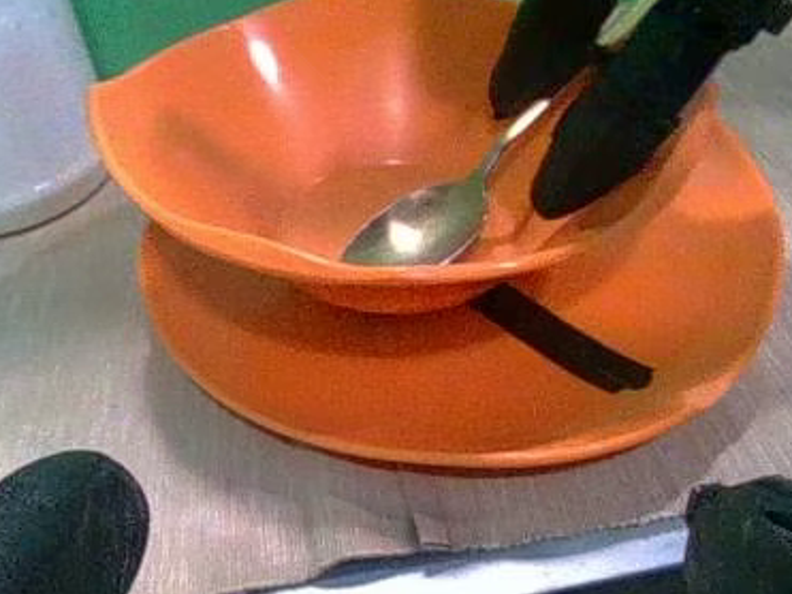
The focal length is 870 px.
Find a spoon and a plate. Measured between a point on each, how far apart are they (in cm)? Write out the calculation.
Spoon: at (425, 227), depth ≈ 28.9 cm
Plate: at (677, 285), depth ≈ 27.3 cm
Difference in the image plane ≈ 8.1 cm
Depth difference = 28.9 - 27.3 = 1.6 cm
Straight-line distance = √(difference in the image plane² + depth difference²) = √(8.1² + 1.6²) = 8.3 cm
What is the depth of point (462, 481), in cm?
24.0
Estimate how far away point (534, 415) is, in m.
0.245
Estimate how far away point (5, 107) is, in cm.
35.4
